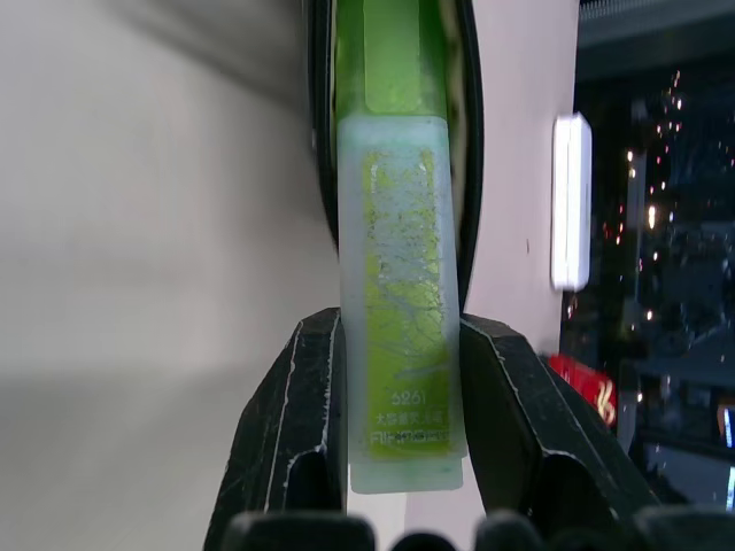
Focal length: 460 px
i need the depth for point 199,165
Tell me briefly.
Around 5.1 inches.
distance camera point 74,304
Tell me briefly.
Approximately 4.0 inches.
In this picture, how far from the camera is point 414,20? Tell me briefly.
Its depth is about 4.1 inches.
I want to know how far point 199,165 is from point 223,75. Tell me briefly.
Looks like 1.2 inches.
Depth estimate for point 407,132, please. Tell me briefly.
It's about 3.9 inches away.
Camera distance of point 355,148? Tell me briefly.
Close to 3.8 inches.
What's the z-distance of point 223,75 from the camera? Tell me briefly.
Looks like 5.4 inches.
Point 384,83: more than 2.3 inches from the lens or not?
yes
